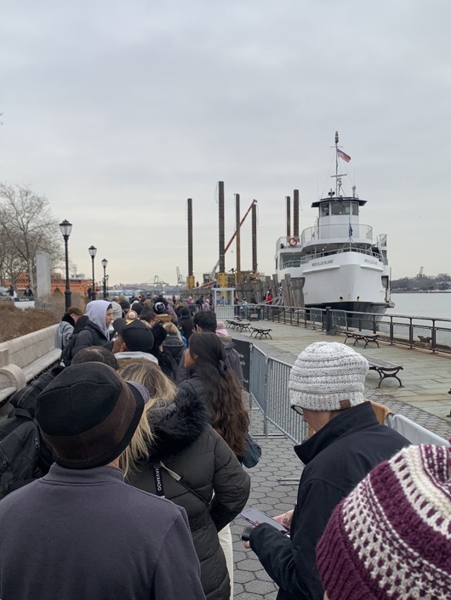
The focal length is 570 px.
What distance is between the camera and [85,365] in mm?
1915

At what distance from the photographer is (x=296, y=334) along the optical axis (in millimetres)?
26991

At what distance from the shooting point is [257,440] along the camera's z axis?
8.89 m

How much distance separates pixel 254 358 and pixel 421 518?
348 inches

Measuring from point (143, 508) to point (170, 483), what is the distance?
26.3 inches

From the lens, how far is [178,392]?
2.67 metres

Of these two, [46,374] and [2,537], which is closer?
[2,537]

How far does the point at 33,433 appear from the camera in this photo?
8.90 ft

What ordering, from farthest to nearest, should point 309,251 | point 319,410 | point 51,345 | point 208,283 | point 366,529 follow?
point 208,283 → point 309,251 → point 51,345 → point 319,410 → point 366,529

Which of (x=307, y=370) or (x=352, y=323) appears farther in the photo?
(x=352, y=323)

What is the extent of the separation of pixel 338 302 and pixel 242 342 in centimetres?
2424

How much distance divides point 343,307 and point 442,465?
117ft

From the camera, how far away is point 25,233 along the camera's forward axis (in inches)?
2561

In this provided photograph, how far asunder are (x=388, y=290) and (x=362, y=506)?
43.3 meters

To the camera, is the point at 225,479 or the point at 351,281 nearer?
the point at 225,479

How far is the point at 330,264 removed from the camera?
35358 mm

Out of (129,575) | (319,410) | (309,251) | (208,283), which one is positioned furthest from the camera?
(208,283)

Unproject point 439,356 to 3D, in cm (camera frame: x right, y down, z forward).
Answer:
(674, 179, 1762)

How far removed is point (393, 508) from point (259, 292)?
57007 millimetres

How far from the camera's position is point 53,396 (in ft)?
5.91

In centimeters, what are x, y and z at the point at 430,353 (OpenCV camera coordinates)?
(671, 178, 1838)

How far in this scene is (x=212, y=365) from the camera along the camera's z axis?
4.03 meters

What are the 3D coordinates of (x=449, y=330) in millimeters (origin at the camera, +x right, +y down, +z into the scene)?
(6865, 931, 17147)
